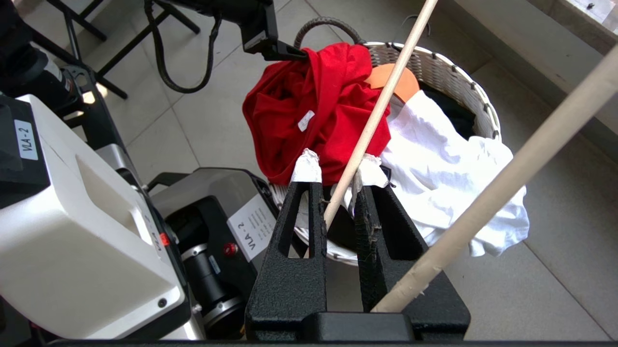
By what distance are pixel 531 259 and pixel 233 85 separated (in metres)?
1.002

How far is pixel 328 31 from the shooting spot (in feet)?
3.335

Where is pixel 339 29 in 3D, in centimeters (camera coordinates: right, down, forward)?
(9.3, -46.2, 100.3)

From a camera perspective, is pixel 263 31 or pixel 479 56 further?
pixel 479 56

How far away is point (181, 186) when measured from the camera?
76.5 centimetres

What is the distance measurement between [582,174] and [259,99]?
692 mm

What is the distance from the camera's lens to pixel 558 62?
58.9 centimetres

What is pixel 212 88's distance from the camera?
1.163m

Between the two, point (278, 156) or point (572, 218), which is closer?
point (278, 156)

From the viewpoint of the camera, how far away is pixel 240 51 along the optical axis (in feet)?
3.729

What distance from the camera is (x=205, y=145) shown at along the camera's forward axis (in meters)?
1.113

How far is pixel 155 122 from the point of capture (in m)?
1.246

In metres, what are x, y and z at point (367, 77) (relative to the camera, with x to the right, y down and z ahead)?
(0.086, -0.146, 0.476)

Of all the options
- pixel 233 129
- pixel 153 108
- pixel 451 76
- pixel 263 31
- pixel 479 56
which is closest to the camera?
pixel 263 31

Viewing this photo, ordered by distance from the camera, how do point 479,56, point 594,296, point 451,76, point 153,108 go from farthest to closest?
point 153,108 > point 479,56 > point 594,296 > point 451,76

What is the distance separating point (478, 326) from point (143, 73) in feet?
4.834

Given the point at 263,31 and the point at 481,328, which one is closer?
the point at 263,31

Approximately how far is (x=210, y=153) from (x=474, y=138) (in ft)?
2.881

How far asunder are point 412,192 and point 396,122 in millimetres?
123

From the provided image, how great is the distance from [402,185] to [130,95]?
4.299 feet

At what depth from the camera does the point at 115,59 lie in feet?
3.954

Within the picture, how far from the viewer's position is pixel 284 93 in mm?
498

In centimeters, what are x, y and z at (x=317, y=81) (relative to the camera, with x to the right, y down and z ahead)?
(1.1, -13.0, 44.1)
